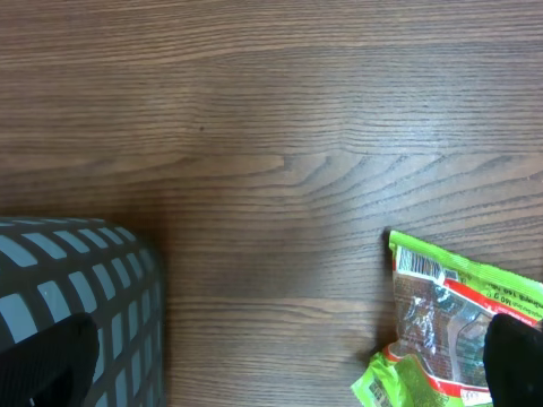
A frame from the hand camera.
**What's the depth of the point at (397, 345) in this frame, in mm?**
281 mm, roughly.

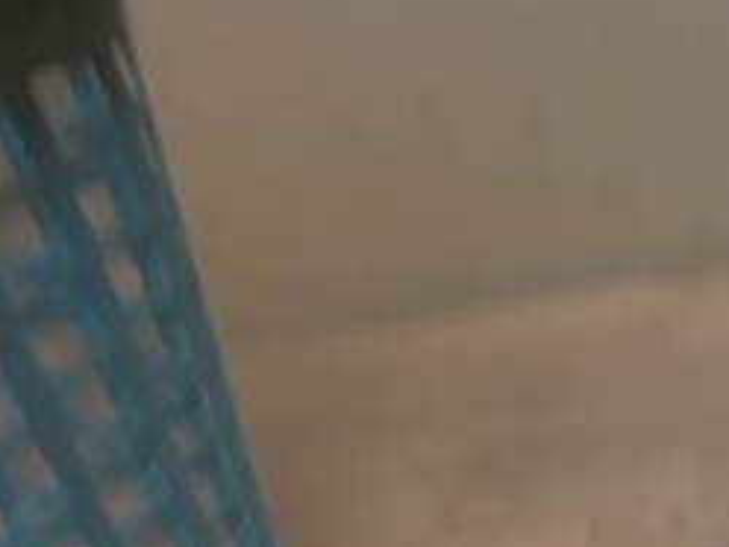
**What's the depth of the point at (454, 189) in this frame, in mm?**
647 mm, roughly.

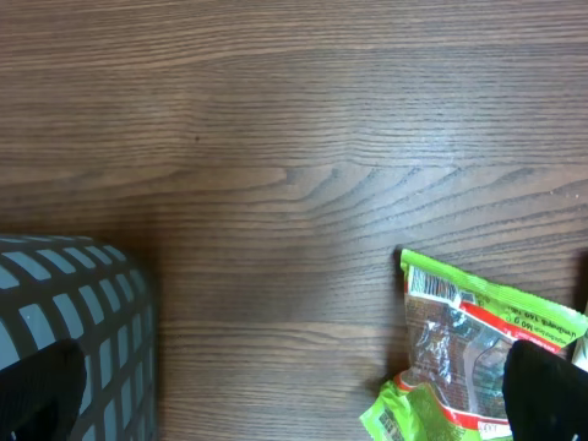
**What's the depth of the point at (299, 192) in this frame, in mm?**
313 mm, roughly.

